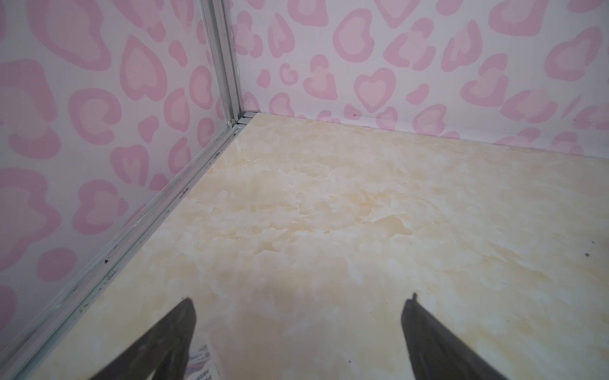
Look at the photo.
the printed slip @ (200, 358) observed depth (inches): 6.0
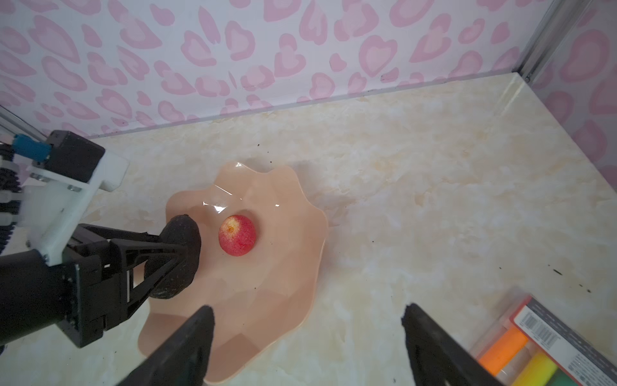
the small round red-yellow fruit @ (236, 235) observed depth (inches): 11.4
